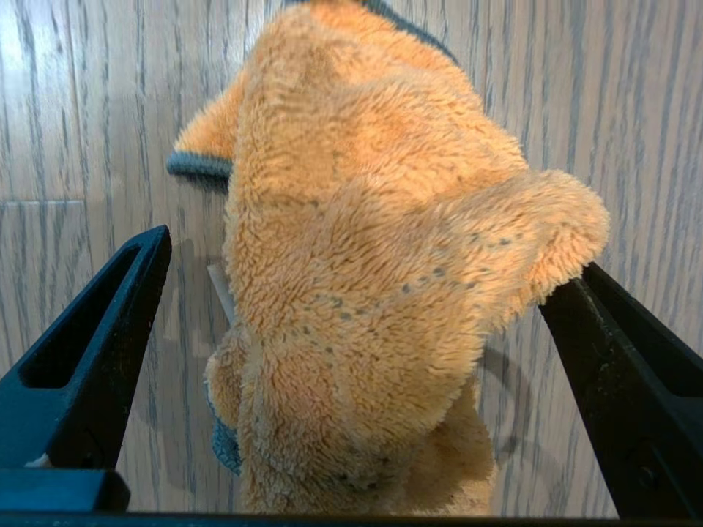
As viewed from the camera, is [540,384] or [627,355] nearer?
[627,355]

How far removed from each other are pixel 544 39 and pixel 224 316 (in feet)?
0.46

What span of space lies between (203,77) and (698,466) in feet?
0.49

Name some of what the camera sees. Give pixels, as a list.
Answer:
- cloth (382, 220)

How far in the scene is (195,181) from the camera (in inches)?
5.81

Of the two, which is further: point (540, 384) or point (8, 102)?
point (540, 384)

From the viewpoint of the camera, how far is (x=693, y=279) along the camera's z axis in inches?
7.04

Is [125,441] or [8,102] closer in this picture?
[8,102]

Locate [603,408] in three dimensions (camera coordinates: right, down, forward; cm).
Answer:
(4.7, 2.7, 9.1)

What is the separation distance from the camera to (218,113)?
0.13 metres

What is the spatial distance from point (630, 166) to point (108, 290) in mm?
169

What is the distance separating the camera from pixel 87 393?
0.231ft

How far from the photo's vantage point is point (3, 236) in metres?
0.14

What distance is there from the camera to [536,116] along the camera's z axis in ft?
0.53

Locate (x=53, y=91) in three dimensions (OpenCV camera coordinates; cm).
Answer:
(-9.3, -5.4, 13.8)

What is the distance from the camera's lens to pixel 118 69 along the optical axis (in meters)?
0.14

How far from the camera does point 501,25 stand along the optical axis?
0.15m

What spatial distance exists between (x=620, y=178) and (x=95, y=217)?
0.18m
